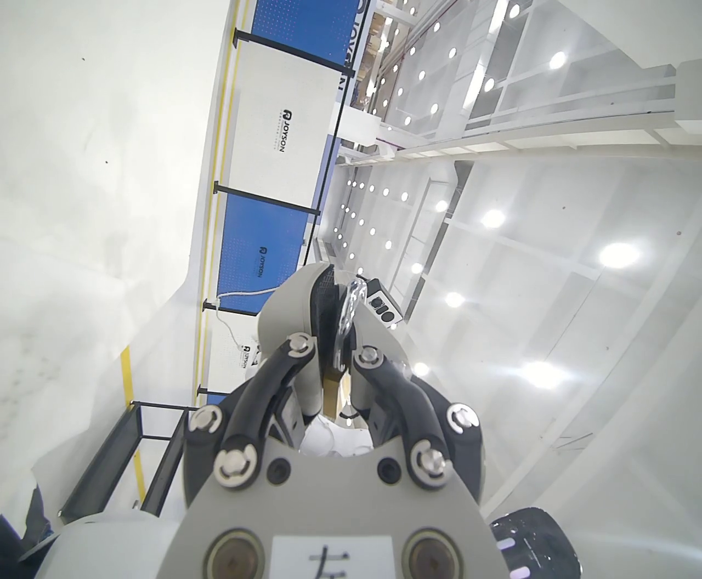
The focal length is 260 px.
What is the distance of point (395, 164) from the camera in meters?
11.037

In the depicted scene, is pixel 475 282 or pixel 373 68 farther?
pixel 373 68

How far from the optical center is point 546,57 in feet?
19.829

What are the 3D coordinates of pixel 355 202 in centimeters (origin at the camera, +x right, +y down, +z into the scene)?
(62.4, -394.9, 1185.1)

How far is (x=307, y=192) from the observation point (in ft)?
9.624

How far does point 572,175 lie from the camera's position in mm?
5885

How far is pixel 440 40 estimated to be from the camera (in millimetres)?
9489

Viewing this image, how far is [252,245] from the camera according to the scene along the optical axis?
315.0 cm

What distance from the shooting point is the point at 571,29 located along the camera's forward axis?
5.338m

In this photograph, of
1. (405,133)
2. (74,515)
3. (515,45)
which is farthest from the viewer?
(405,133)

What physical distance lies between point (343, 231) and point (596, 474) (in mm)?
10982

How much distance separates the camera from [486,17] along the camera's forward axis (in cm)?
746.1

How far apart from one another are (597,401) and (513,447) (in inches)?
88.94

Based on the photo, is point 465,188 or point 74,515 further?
point 465,188

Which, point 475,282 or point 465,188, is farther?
point 465,188

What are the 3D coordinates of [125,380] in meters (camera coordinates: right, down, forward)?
(-1.529, 0.647, 1.776)

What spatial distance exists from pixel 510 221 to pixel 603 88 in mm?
3446

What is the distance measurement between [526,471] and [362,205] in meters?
10.669

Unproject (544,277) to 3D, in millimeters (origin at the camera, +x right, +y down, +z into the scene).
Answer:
(5056, -287, 6334)

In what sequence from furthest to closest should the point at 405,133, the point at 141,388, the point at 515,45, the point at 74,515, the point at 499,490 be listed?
1. the point at 405,133
2. the point at 515,45
3. the point at 499,490
4. the point at 141,388
5. the point at 74,515

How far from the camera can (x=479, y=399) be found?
23.447 feet

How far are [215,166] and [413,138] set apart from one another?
31.399 feet

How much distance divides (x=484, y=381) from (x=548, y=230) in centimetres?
429.2
